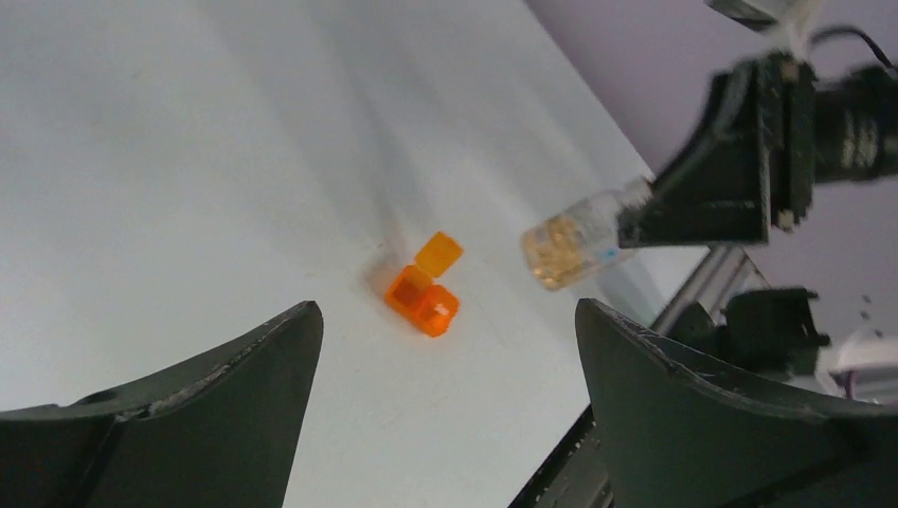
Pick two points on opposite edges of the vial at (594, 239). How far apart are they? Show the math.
True size ≈ 4.8 cm
Opposite edges: (578, 203), (607, 266)
Apparent size = √((607 − 578)² + (266 − 203)²) = 69 px
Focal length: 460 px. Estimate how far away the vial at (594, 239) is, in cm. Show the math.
Depth = focal length × true size ÷ apparent size = 460 × 4.8 ÷ 69 = 32.0 cm
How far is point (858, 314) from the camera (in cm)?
39.6
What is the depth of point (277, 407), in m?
0.113
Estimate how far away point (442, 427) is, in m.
0.365
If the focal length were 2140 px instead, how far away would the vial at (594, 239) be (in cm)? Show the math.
Depth = focal length × true size ÷ apparent size = 2140 × 4.8 ÷ 69 = 148.9 cm
